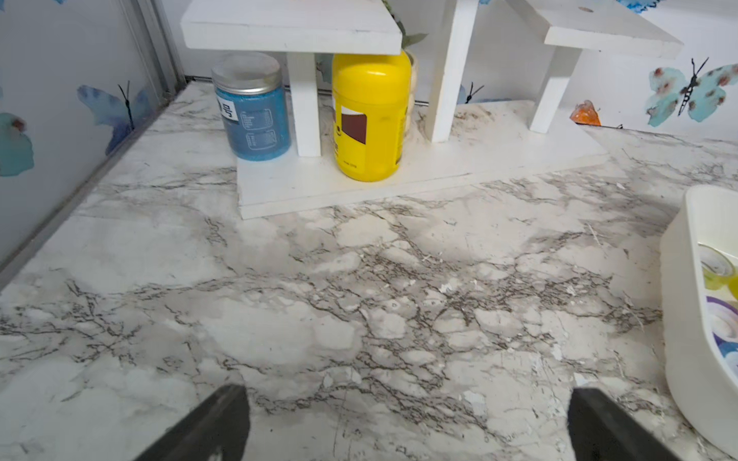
Q1. How far does the camera sit from the white tiered stand at (292, 9)?
A1. 10.3 in.

Q2. How far does the camera sit from the yellow bottle at (372, 114)?
A2. 11.8 in.

Q3. At what distance from the camera does the blue jar at (252, 109) appear?
A3. 13.0 in.

Q4. What distance is pixel (576, 68) from the camera at?
A4. 18.7 in.

Q5. Judging from the image, how far is the yellow bottle at (372, 114) from the blue jar at (252, 109)?
A5. 4.6 in.

Q6. Depth ordering question: pixel (478, 454) in front of pixel (41, 16) relative to the camera?
A6. Yes.

Q7. What's the length of the vector from the white tiered stand at (292, 9) to pixel (478, 454)?
A7. 12.7 in.

Q8. Taking 20 in as the threshold, is pixel (146, 310) beyond it from the camera?
A8. No.

